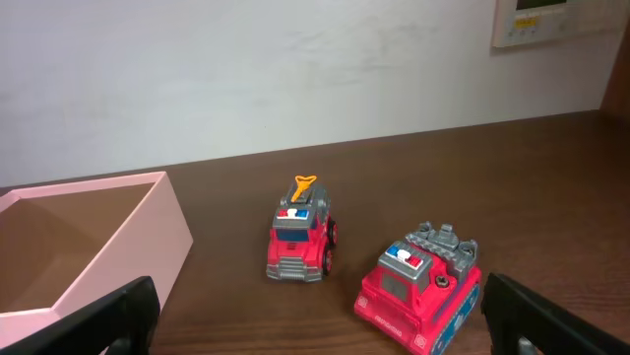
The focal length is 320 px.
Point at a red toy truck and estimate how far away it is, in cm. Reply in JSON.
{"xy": [418, 295], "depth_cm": 22.3}
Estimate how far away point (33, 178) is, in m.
0.642
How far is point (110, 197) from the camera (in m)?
0.369
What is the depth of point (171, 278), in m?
0.344
